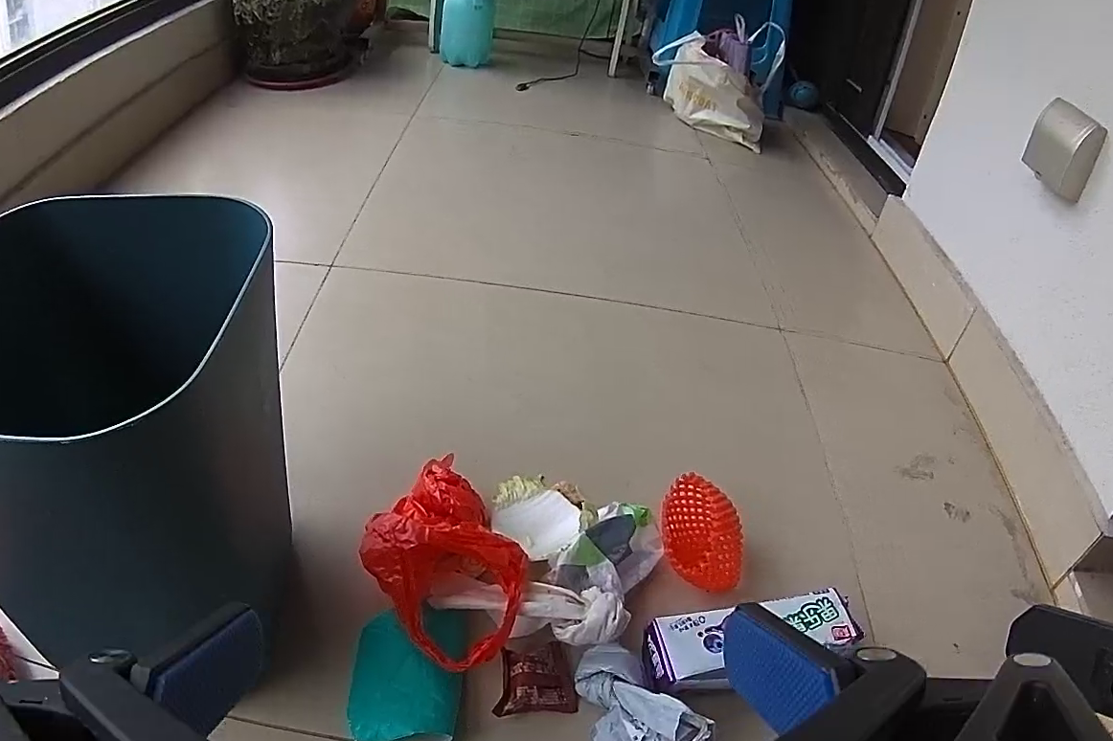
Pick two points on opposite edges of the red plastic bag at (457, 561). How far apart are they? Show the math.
Actual size ≈ 9.3 cm
Endpoints: (395, 608), (495, 533)
Apparent size = √((495 - 395)² + (608 - 533)²) = 125 px
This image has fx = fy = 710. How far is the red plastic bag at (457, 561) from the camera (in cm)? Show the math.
Distance from the camera = focal length · actual size / apparent size = 710 · 9.3 / 125 = 52.8 cm
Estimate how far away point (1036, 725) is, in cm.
7.2
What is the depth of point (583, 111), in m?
1.386
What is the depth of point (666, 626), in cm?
49.7
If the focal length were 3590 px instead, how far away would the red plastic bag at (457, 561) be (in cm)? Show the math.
Distance from the camera = focal length · actual size / apparent size = 3590 · 9.3 / 125 = 267.1 cm
